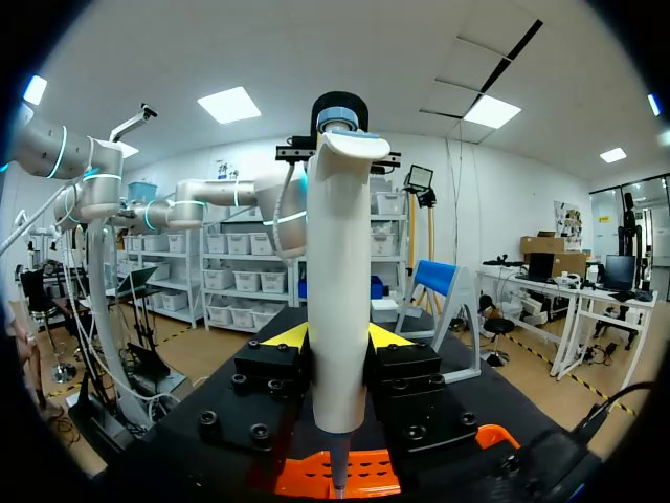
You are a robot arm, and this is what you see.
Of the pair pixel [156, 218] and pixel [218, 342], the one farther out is pixel [218, 342].
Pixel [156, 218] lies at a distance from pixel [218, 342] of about 1.9 m.
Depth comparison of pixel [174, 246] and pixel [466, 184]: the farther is pixel [466, 184].
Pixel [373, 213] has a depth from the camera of 2.3 m.
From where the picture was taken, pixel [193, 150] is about 2.9 m away.
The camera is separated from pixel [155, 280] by 2.4 m.
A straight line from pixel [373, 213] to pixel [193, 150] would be 3.1 m long.
